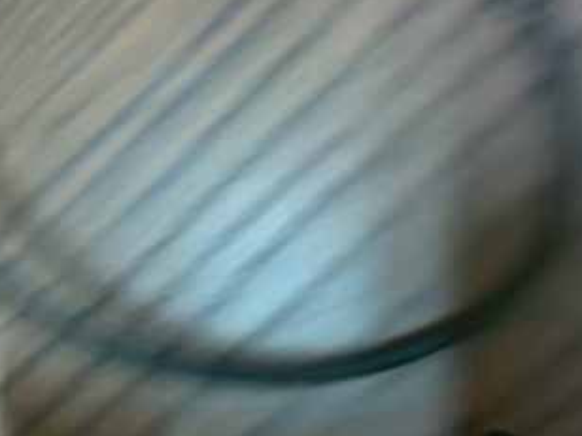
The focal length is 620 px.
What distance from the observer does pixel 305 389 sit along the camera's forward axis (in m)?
0.110

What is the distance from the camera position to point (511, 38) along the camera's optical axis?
0.110m

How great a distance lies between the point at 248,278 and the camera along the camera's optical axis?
4.45 inches

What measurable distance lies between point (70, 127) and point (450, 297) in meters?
0.079

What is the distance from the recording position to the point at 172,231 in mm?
116

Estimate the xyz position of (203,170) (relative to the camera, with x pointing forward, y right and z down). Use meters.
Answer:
(0.116, -0.017, -0.009)

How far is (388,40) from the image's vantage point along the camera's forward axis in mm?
113

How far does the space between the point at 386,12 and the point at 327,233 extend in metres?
0.040

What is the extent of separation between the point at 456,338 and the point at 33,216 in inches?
3.29

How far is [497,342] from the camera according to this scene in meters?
0.106

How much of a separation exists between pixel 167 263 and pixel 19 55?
0.056 metres

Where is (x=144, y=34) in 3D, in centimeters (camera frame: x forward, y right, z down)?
(12.0, -2.9, -3.6)

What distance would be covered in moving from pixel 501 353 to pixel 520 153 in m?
0.033

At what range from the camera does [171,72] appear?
4.65 inches

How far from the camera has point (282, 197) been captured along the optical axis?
0.372 feet

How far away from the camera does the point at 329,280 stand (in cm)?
11.1

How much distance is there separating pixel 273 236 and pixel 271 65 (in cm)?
3.2

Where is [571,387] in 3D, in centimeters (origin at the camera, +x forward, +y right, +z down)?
(10.5, 4.3, 2.7)
